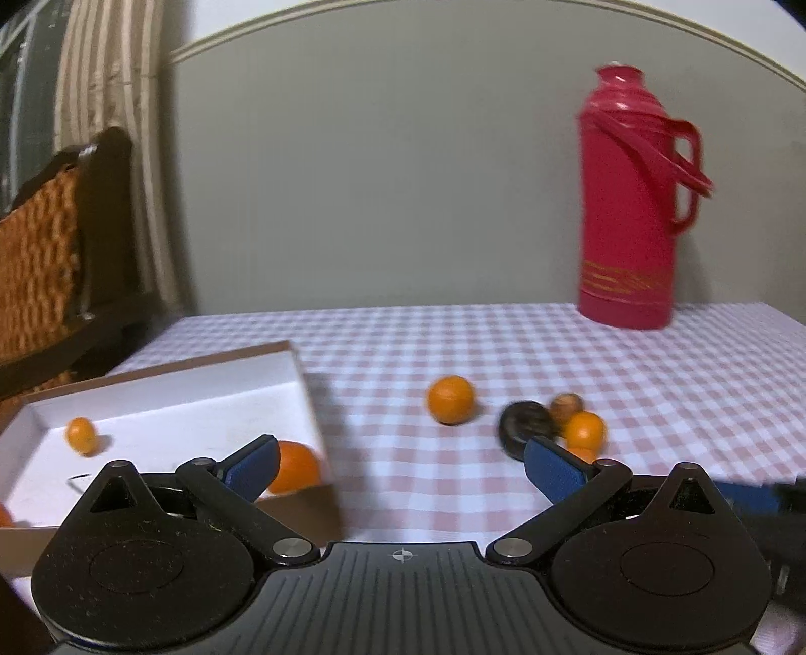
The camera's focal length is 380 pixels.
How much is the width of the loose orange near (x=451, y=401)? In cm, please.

Just about 3.9 cm.

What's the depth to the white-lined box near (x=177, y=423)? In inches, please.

Roughly 11.5 in.

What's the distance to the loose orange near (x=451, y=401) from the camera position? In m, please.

Around 0.273 m.

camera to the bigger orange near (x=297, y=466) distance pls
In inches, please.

7.9 in or so.

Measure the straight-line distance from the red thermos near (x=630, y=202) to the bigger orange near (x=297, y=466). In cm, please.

About 45.8 cm, straight-line.

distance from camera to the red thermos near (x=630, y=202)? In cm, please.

The red thermos near (x=630, y=202) sits about 37.9 cm away.

